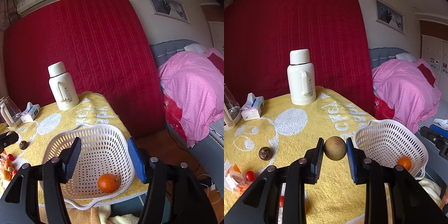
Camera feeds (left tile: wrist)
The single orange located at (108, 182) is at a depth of 159 mm.
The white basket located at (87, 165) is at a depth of 226 mm.
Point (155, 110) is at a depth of 1156 mm.
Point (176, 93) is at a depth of 946 mm.
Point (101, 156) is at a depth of 246 mm.
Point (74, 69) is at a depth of 935 mm.
